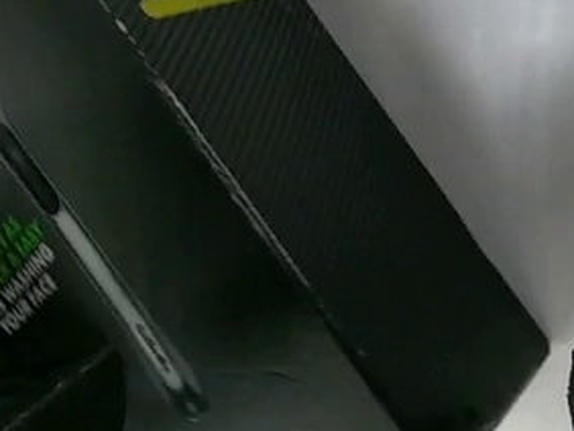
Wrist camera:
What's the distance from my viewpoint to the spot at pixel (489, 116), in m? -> It's 0.164 metres away.
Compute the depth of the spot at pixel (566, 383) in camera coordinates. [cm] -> It's 17.3 centimetres away.
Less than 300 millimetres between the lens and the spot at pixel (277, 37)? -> Yes.
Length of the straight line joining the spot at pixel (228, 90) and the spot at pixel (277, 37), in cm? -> They're about 2.2 centimetres apart.
